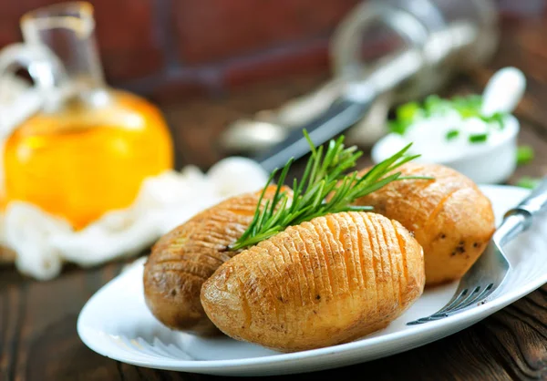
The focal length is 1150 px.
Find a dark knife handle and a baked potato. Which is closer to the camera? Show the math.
Dark knife handle: pixel (315, 131), depth: about 74.7 cm
Baked potato: pixel (318, 283), depth: about 45.1 cm
Compare the depths: 45.1 < 74.7
Answer: baked potato
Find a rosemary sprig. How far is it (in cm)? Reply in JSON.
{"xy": [319, 189], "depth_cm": 49.2}
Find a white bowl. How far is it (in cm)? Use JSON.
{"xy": [469, 160], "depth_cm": 64.8}
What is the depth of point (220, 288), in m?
0.459
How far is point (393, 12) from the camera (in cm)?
90.6
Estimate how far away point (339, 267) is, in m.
0.453
